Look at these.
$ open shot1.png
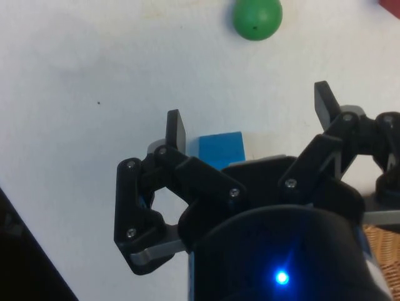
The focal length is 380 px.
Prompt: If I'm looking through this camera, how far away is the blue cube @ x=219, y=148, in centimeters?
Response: 41.7 centimetres.

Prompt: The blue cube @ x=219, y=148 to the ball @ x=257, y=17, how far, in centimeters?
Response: 14.7 centimetres.

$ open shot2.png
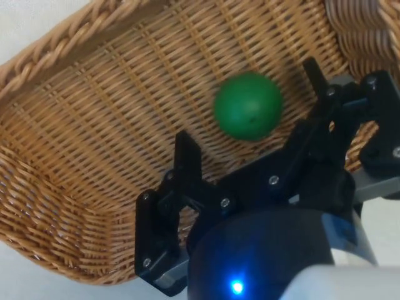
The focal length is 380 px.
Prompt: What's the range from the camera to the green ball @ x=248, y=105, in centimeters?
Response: 23.5 centimetres.

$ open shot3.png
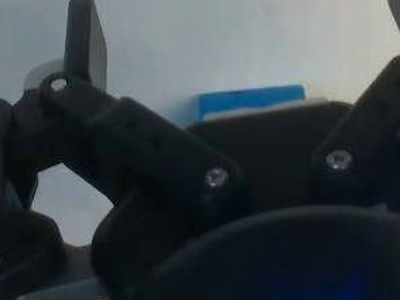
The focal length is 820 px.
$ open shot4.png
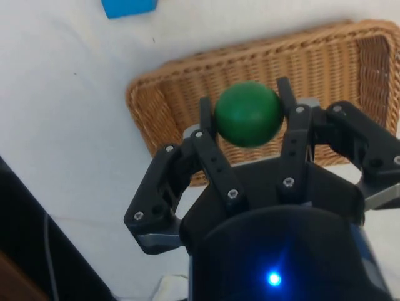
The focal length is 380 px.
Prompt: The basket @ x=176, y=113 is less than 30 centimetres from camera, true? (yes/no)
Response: No.

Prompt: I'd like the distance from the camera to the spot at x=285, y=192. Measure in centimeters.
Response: 13.2 centimetres.

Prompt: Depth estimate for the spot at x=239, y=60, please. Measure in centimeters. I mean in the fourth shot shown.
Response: 39.1 centimetres.

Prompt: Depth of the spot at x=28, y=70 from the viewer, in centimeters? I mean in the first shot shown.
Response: 39.5 centimetres.

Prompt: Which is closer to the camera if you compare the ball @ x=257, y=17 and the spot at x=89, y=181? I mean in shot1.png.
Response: The ball @ x=257, y=17.

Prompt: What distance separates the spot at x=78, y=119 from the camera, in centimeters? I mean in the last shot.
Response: 52.9 centimetres.

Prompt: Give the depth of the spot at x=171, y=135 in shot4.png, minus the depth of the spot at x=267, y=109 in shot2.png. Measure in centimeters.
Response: 26.8 centimetres.

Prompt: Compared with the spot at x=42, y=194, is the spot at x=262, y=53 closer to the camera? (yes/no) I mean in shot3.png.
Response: Yes.

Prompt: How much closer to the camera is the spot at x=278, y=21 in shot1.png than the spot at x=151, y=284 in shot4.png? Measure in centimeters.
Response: 50.0 centimetres.

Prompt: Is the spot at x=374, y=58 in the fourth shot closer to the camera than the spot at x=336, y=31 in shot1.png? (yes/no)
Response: No.

